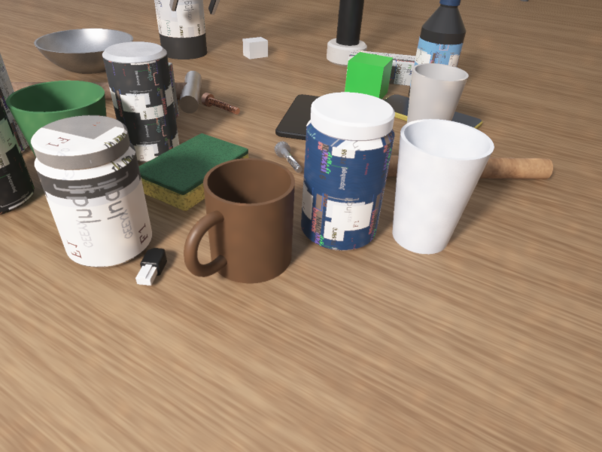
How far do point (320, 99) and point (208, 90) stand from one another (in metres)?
0.409

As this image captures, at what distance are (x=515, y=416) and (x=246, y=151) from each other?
363mm

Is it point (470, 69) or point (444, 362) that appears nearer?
point (444, 362)

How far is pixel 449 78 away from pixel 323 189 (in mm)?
288

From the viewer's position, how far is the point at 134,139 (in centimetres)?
49.7

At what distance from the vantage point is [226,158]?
1.581ft

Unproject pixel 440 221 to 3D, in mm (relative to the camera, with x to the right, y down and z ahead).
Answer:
(122, -4, 380)

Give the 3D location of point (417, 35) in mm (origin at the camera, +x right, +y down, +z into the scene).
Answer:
(288, -472, 1077)

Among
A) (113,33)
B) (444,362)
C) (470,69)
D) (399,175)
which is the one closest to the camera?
(444,362)

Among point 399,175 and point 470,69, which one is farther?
point 470,69

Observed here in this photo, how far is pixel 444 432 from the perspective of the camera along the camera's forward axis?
27.2 cm

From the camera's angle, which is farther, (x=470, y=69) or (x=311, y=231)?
(x=470, y=69)

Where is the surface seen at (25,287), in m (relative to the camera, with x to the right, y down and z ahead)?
(-0.223, 0.049, 0.351)

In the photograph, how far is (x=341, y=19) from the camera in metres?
0.819

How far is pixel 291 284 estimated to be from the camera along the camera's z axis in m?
0.368

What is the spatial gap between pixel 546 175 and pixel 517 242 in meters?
0.139

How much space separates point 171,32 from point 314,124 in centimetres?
59.2

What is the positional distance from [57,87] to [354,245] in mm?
349

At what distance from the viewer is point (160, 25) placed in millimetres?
813

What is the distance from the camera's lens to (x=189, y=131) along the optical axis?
590 mm

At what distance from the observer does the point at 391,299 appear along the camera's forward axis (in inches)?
14.16

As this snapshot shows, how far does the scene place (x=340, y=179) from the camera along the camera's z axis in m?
0.354

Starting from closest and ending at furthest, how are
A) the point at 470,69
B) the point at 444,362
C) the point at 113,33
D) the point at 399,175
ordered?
the point at 444,362 < the point at 399,175 < the point at 113,33 < the point at 470,69
